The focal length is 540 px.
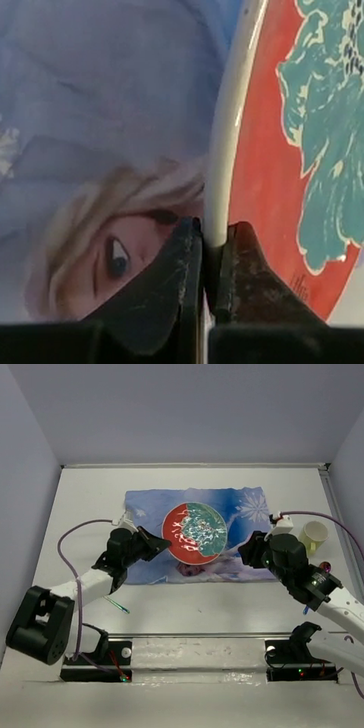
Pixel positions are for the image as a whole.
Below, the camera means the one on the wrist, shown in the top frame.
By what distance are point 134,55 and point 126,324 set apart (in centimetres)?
19.8

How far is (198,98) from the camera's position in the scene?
30.1 cm

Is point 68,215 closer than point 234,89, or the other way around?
point 234,89

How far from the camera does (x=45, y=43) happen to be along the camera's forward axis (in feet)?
0.72

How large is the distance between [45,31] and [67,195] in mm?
67

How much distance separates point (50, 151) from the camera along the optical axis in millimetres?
224

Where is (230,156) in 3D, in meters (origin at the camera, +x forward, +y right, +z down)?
(0.116, 0.011, -0.005)

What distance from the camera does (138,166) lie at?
26.7 cm

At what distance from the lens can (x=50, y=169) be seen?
0.23 meters

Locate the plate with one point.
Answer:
(348, 64)

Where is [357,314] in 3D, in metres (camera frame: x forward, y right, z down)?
(0.545, 0.182, 0.137)

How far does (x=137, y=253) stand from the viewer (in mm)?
267

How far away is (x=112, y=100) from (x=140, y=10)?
0.05 metres

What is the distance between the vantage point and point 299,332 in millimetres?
34

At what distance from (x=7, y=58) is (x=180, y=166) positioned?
0.11 m

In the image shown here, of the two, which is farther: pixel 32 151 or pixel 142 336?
pixel 32 151

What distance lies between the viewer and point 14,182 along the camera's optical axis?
213 mm

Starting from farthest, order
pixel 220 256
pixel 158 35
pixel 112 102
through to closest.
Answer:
pixel 158 35 > pixel 112 102 > pixel 220 256
